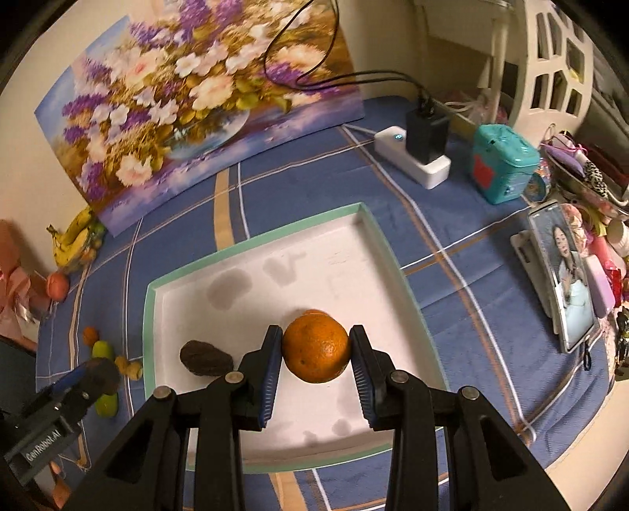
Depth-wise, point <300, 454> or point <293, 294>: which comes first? point <300, 454>
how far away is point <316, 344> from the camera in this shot 99 mm
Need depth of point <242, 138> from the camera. 363 mm
